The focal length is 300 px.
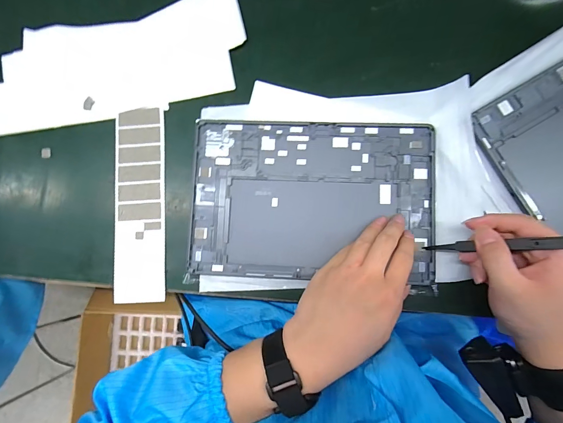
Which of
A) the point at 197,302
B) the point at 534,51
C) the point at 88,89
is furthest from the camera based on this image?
the point at 197,302

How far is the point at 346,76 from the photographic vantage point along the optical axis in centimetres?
34.9

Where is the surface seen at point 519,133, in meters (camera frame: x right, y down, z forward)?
(0.237, -0.078, 0.303)

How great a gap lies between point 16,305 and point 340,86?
71.6 centimetres

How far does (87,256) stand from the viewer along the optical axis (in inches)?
13.22

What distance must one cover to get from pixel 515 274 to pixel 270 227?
0.722 feet

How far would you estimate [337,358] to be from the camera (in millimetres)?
244

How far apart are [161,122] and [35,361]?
1159 mm

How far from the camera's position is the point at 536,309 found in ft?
0.804

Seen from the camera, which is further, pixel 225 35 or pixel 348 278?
pixel 225 35

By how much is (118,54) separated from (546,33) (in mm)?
464

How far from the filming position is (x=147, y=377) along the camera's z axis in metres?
0.273

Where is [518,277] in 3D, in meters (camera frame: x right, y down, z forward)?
(0.191, 0.053, 0.244)

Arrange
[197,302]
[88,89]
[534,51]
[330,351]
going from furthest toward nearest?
[197,302] → [88,89] → [534,51] → [330,351]

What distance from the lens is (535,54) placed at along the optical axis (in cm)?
30.3

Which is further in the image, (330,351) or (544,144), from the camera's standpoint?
(544,144)

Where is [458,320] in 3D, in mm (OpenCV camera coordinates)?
(267, 164, 460)

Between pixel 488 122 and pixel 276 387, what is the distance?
1.039 feet

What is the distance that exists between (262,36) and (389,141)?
0.187 m

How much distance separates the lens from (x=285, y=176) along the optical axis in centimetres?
33.1

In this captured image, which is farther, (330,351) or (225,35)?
(225,35)

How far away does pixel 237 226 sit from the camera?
329 millimetres

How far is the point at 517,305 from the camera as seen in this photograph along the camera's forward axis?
24.8 centimetres
